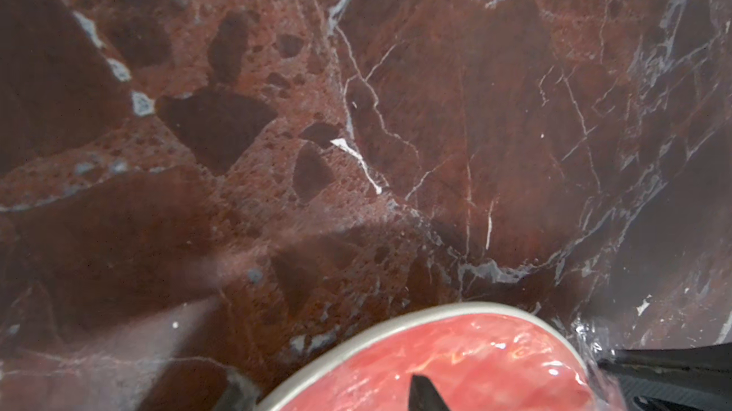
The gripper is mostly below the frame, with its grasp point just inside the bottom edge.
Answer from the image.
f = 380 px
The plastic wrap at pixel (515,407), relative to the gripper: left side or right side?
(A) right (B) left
A
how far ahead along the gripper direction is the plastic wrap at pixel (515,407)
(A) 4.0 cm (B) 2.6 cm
A
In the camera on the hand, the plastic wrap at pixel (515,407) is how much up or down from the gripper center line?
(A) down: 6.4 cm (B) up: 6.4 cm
A
